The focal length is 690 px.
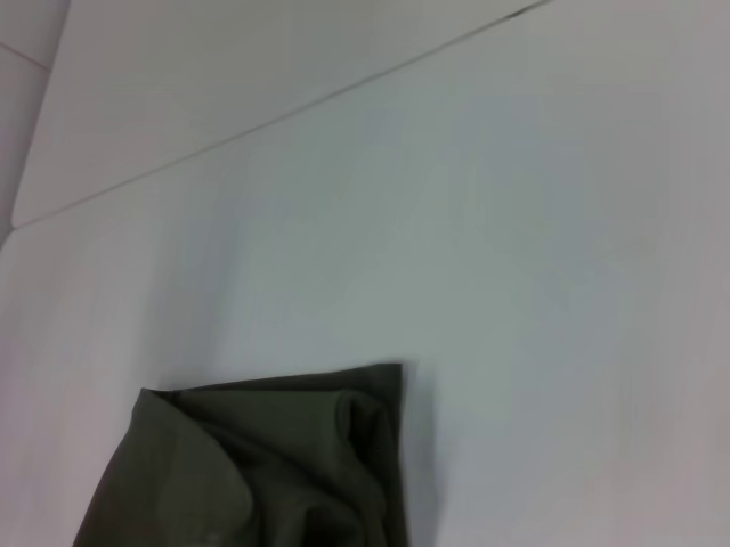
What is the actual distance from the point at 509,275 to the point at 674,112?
0.334 ft

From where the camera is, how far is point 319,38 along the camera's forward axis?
0.521 meters

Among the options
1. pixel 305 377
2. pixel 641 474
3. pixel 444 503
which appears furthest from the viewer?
pixel 305 377

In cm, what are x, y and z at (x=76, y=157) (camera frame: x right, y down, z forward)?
(-33.5, -13.6, 79.2)

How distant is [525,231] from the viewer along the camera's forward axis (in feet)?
1.109

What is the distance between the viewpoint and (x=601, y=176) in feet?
1.051

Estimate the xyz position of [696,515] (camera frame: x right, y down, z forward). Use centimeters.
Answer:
(11.5, 8.5, 24.8)

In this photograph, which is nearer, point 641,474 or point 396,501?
point 641,474

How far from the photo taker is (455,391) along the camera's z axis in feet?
1.091

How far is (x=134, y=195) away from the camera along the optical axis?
652mm

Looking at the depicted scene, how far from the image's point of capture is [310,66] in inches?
20.36

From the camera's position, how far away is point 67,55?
928 millimetres

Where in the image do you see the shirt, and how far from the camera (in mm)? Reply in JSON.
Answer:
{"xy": [262, 467], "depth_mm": 368}

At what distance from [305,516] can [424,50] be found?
0.936 feet

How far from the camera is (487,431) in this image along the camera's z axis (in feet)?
1.028

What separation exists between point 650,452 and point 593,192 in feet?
0.393

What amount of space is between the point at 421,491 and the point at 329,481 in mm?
46

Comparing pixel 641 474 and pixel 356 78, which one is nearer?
pixel 641 474
